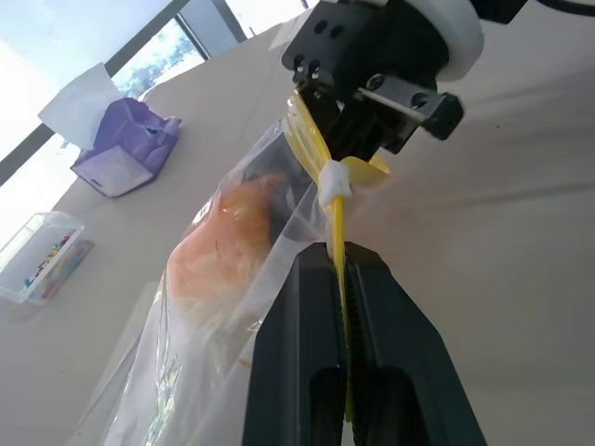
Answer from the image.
Which of the spot at (377, 74) and the spot at (257, 183) is at the greater distance from the camera?
the spot at (257, 183)

How far is the spot at (471, 22) from where the picture was taken? A rough figure will do.
approx. 13 cm

How far away from the viewer does the spot at (389, 227) sit? A rough figure will do.
approx. 21 cm

What's the distance from my viewpoint to the spot at (397, 313)? A rough figure will do.
approx. 7 cm

What's the range from the camera to the spot at (98, 25)? A rough figure will do.
approx. 84 cm

Estimate the real-world distance between the spot at (471, 22) and the spot at (389, 227). A rough figure will do.
approx. 11 cm

